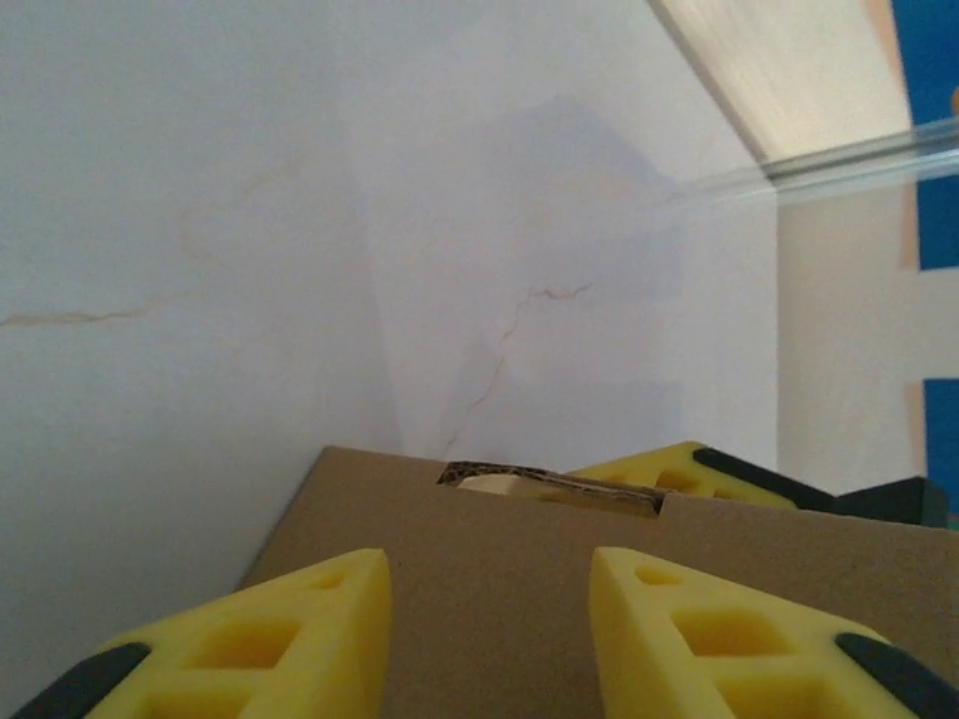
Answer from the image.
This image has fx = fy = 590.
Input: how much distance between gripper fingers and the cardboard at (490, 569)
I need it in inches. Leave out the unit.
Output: 1.3
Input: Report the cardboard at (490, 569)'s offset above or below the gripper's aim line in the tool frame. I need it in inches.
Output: 0.9 down
